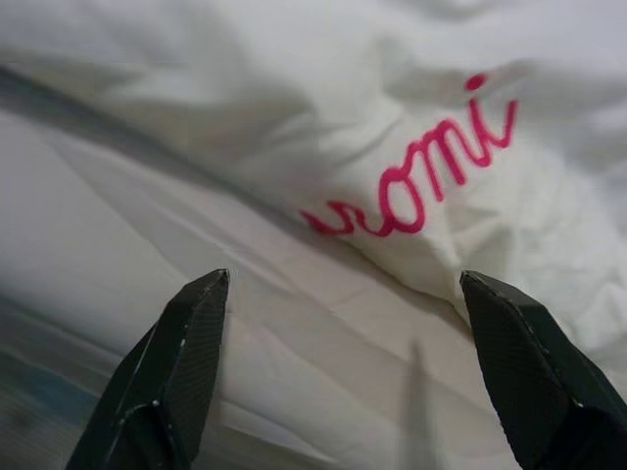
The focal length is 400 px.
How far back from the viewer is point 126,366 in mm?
73

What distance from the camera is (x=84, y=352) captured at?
129 millimetres

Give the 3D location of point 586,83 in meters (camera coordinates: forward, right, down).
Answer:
(0.140, 0.096, -0.055)

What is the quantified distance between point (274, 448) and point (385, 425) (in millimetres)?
38

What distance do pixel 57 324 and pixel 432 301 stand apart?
12.7 cm

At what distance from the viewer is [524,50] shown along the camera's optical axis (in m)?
0.134

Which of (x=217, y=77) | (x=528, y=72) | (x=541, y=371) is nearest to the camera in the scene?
(x=541, y=371)

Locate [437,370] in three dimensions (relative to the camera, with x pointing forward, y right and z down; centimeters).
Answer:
(15.0, 4.7, 4.8)

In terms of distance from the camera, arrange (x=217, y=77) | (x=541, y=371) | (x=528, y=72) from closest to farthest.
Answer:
(x=541, y=371)
(x=217, y=77)
(x=528, y=72)

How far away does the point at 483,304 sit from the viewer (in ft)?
0.328

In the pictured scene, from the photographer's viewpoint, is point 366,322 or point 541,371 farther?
point 366,322

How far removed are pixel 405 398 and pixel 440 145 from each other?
8.7cm

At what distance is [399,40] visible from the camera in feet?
0.387

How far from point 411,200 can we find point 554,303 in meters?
0.065

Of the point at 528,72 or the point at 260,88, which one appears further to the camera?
the point at 528,72

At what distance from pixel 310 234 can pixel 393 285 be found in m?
0.037

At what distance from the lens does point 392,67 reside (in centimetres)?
11.7

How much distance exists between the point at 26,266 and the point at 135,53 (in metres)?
0.068

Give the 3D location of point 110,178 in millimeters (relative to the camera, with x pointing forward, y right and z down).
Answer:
(124, -62, -19)

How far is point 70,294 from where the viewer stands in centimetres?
12.0

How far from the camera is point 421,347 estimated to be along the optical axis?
151mm

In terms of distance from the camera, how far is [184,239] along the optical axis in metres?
0.129
